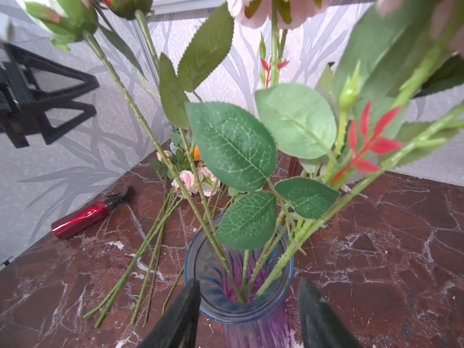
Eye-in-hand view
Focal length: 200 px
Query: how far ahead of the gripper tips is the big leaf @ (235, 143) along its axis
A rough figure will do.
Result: 3 centimetres.
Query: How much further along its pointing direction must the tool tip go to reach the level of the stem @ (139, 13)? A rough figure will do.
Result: 14 centimetres.
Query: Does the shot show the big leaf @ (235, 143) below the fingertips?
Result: No.
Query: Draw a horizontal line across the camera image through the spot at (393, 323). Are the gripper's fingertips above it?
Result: Yes.
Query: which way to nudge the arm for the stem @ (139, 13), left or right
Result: Left.
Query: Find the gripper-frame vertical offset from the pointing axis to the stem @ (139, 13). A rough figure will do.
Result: Up by 13 centimetres.
